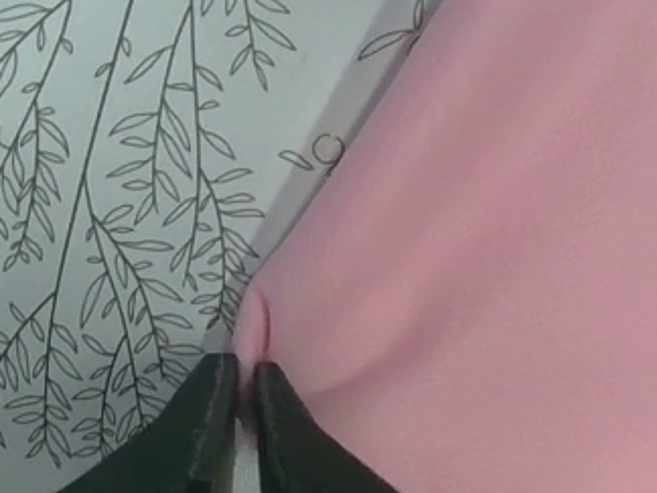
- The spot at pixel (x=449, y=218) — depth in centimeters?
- The distance between the camera and the spot at pixel (x=449, y=218) comes out to 15.3 cm.
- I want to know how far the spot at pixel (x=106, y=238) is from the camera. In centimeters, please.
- Seen from the camera, the spot at pixel (x=106, y=238) lies at a depth of 14.3 cm.
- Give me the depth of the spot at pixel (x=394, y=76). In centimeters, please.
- Seen from the camera, the spot at pixel (x=394, y=76) lies at a depth of 15.6 cm.
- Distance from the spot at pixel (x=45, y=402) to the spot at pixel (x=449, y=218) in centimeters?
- A straight line from the spot at pixel (x=449, y=218) to the spot at pixel (x=45, y=402) would be 8.3 cm long.
